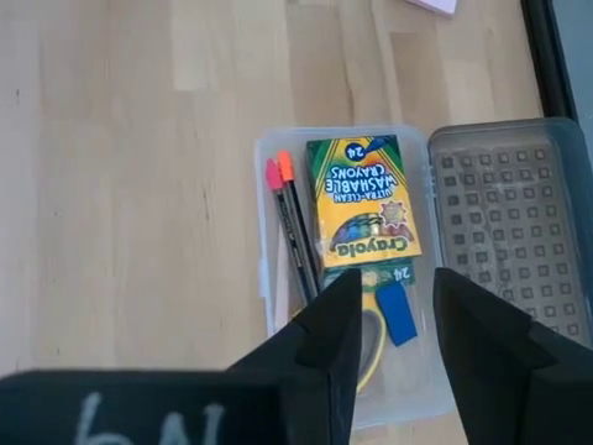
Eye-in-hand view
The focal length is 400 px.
Report fingertip-to-green-and-yellow crayon box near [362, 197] range. Reply in plain English. -> I estimate 190 mm.
Robot self-check: advance 380 mm in gripper direction; still short of the dotted grey lid? -> no
Should the TCP slide left or right to align with the dotted grey lid? Reply in plain English. -> Right, no doubt.
